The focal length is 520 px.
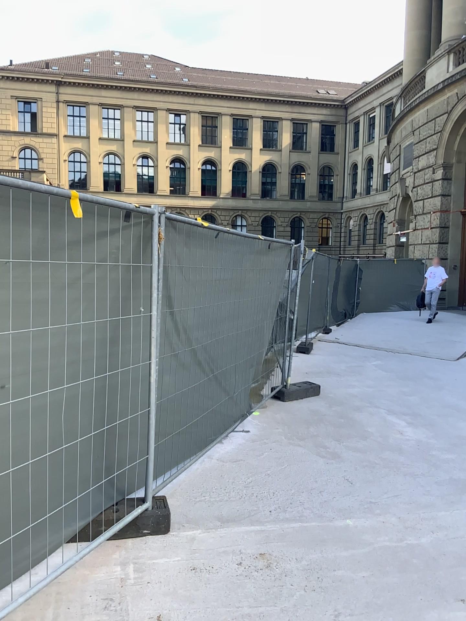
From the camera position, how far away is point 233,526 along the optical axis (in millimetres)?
3281

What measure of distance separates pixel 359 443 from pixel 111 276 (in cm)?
302

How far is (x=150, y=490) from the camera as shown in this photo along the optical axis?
3.43 m

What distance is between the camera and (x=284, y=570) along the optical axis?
9.29ft

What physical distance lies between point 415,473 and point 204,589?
2265 millimetres

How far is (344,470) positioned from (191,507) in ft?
4.51

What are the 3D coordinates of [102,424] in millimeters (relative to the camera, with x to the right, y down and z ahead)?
(-818, 761, 3262)

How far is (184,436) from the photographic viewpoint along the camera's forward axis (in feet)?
13.8

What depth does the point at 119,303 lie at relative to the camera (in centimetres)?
305

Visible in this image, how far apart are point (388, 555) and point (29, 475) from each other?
2.08 metres

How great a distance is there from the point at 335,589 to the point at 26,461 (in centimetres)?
171

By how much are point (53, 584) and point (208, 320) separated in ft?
8.11

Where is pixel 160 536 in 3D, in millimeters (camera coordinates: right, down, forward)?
(-433, 1401, 3125)

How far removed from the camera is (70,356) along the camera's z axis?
2.67 m

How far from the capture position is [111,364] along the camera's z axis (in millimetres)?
3158

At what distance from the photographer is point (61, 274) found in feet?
8.12

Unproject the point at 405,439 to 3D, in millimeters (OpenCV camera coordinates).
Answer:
(1664, 1301, 4980)

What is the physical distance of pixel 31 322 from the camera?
2.31m
